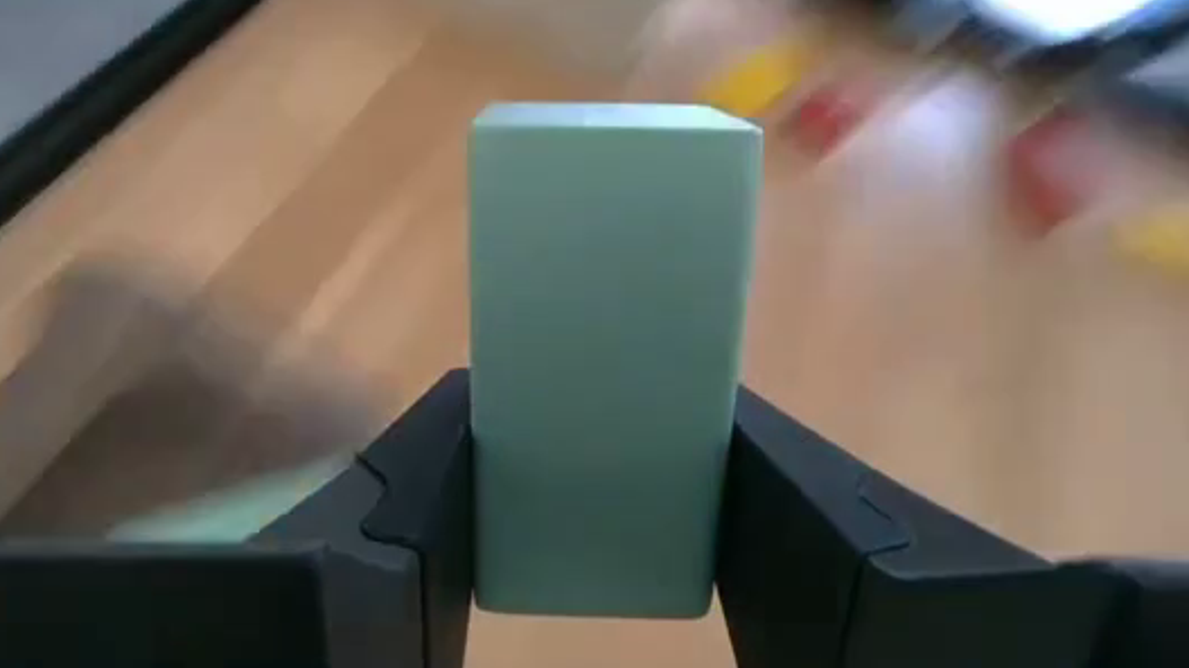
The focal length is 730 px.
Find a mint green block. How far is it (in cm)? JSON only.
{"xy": [614, 183], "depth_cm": 7.4}
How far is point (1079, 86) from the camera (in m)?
0.525
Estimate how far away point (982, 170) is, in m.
0.477
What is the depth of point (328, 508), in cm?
6.5
